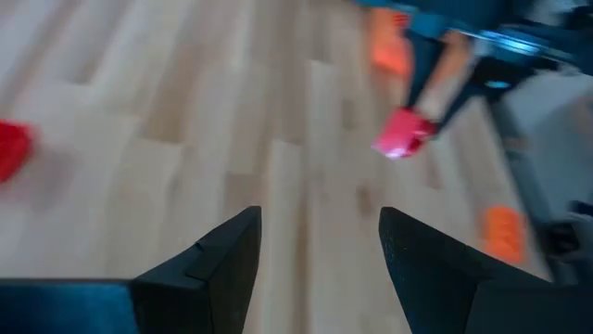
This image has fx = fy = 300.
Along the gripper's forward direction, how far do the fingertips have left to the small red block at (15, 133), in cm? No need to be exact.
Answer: 12cm.
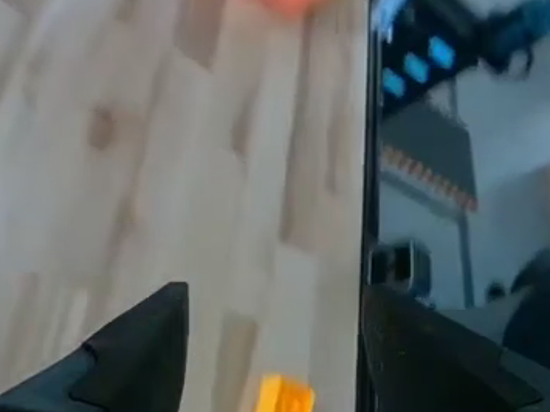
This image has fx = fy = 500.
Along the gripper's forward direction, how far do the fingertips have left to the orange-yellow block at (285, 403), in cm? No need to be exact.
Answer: 18cm.
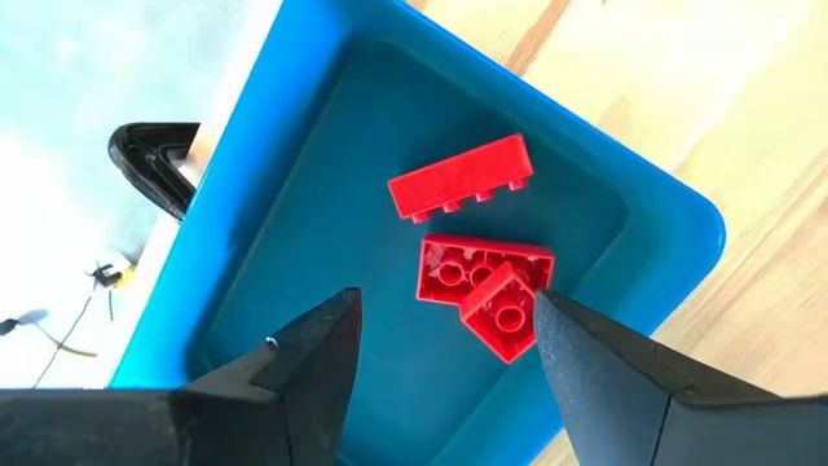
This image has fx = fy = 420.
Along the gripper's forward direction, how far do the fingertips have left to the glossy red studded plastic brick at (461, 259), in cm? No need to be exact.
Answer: 10cm.
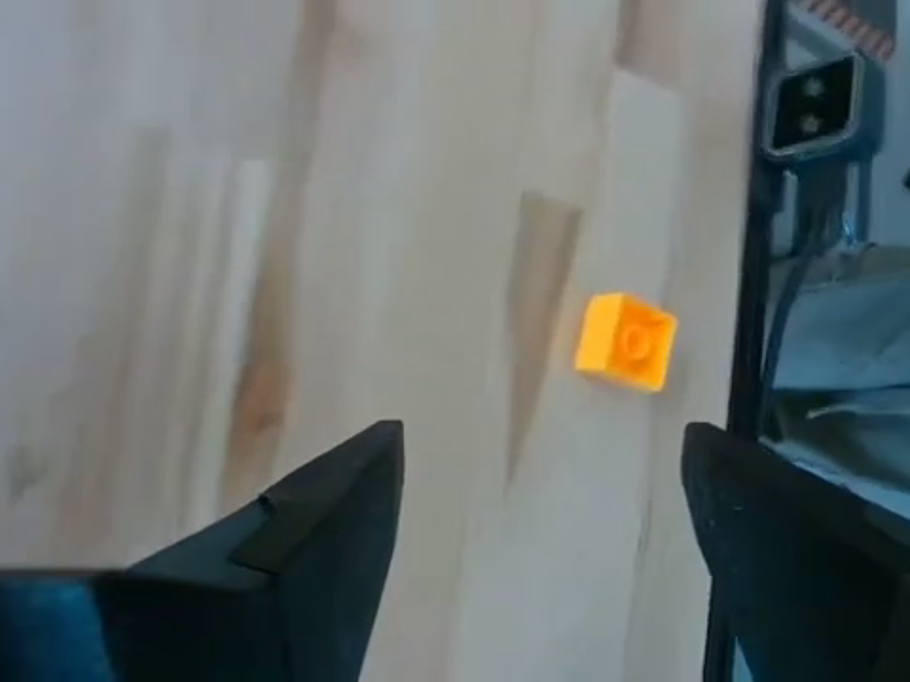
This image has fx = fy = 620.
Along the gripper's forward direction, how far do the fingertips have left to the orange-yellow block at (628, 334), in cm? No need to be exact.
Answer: 14cm.
